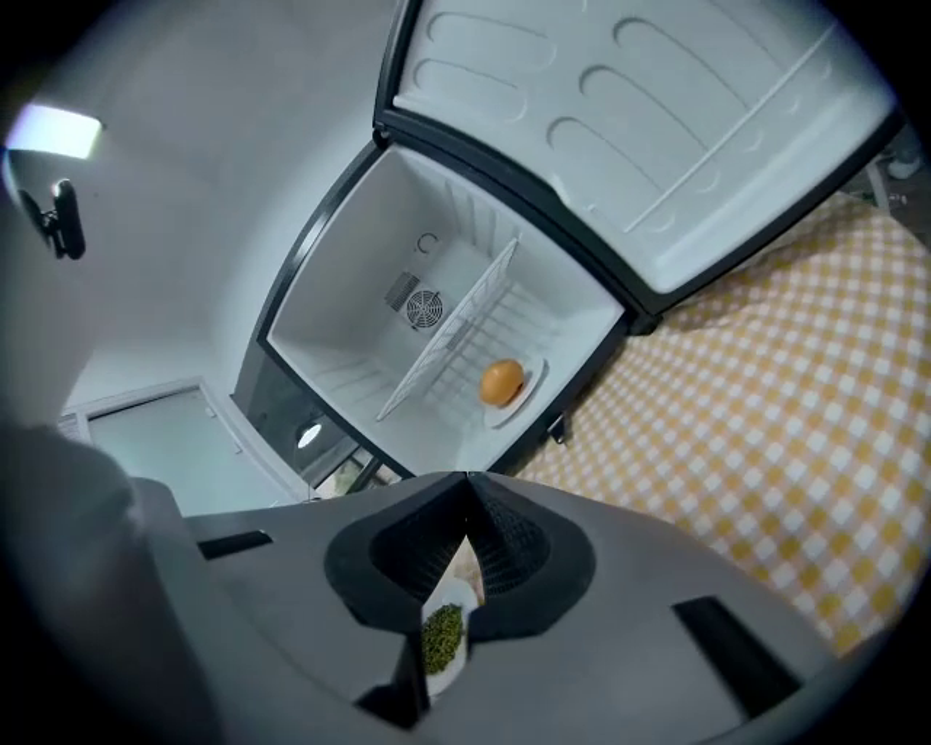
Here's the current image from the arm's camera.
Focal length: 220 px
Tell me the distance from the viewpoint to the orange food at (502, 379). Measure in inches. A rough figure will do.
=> About 14 inches.
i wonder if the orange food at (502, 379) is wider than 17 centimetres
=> No.
